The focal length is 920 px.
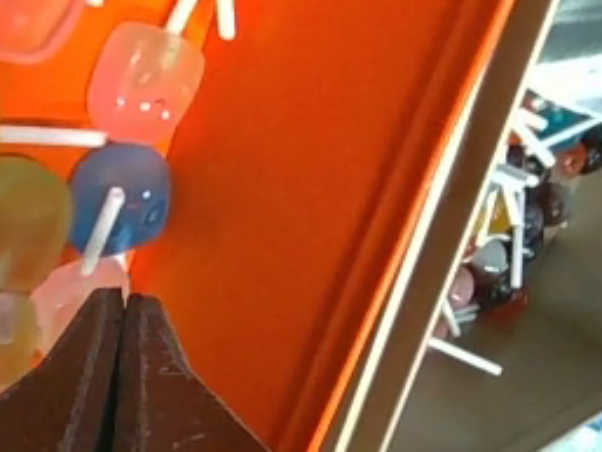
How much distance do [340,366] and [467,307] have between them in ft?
0.527

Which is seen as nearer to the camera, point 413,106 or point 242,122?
point 413,106

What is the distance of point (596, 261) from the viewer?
0.350m

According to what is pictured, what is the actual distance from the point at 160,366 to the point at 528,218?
226 mm

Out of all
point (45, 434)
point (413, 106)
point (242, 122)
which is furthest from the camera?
point (242, 122)

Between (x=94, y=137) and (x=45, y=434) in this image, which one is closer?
(x=45, y=434)

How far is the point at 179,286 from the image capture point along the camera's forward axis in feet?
0.629

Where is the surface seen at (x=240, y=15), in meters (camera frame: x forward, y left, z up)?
(0.180, 0.012, 0.041)

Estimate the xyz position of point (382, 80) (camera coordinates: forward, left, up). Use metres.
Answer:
(0.161, -0.014, 0.025)

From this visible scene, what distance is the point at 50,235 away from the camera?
0.172 meters

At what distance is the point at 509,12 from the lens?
0.153 metres

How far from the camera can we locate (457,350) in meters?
0.309

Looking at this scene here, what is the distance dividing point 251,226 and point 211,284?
1.6 centimetres

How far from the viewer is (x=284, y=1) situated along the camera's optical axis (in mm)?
174

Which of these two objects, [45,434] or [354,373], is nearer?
[45,434]

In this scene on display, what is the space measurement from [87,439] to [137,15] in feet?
0.339

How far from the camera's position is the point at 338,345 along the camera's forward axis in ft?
0.548

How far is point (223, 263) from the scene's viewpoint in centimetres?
18.4

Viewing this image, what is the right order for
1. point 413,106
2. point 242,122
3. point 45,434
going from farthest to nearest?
point 242,122 > point 413,106 > point 45,434

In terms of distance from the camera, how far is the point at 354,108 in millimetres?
165

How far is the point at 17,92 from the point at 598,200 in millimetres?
258

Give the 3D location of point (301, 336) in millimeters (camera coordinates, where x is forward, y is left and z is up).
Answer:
(173, 0, -20)

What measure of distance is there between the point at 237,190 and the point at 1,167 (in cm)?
4.7
